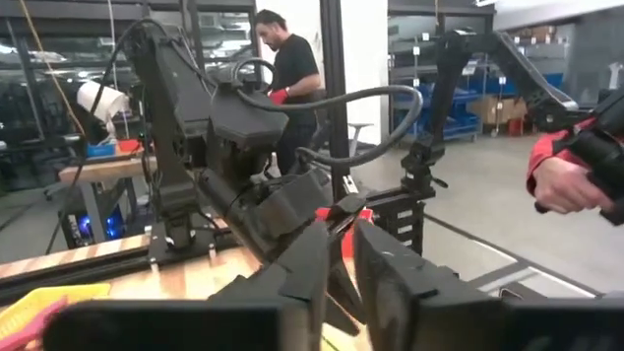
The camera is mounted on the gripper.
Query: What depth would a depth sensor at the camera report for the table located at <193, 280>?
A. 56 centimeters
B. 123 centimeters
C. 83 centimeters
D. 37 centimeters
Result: A.
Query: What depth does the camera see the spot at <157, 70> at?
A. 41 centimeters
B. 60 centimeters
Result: A.
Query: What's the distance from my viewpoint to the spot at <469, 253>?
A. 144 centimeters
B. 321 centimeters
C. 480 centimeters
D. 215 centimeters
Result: D.
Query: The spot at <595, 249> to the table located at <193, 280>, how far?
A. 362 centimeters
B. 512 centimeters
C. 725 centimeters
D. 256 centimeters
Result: D.
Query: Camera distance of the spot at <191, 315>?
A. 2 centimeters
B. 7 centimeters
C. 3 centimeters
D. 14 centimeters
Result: C.
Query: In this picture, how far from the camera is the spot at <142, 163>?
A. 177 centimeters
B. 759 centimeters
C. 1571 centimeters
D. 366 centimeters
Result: A.
